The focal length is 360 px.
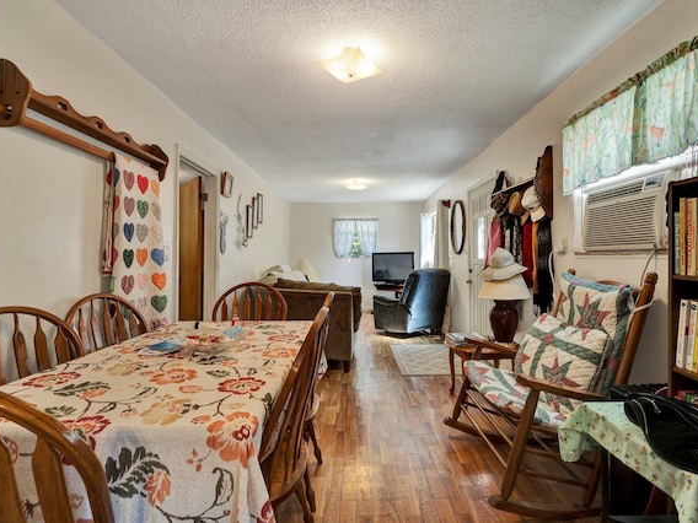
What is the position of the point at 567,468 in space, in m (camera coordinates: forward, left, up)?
(1.87, -1.15, -1.09)

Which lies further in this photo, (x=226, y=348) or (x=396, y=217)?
(x=396, y=217)

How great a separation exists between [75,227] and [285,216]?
5.28 meters

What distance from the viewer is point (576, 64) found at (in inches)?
80.9

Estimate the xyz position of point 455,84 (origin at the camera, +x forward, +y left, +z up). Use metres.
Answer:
(2.29, -0.68, 1.14)

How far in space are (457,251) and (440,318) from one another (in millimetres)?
1039

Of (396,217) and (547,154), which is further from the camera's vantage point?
(396,217)

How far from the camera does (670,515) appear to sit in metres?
1.26

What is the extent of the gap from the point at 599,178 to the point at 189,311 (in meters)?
3.53

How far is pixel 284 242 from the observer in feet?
22.5

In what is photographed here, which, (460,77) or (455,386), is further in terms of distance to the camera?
(455,386)

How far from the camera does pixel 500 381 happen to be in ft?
6.58

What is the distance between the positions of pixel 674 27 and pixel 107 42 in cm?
266

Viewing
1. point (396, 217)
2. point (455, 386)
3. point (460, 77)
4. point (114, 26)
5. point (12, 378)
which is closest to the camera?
point (12, 378)

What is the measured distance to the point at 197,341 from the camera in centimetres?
160

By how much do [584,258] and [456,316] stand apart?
289cm

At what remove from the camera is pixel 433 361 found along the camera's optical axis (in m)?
3.84

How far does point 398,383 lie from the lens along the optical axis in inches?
124

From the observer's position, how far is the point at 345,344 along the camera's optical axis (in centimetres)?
347

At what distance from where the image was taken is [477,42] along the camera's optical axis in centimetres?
184

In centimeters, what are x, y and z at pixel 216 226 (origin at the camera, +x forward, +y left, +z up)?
(346, 124, 33)

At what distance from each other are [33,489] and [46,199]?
4.07 ft

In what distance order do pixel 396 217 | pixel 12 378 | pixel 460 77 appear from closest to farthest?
pixel 12 378, pixel 460 77, pixel 396 217
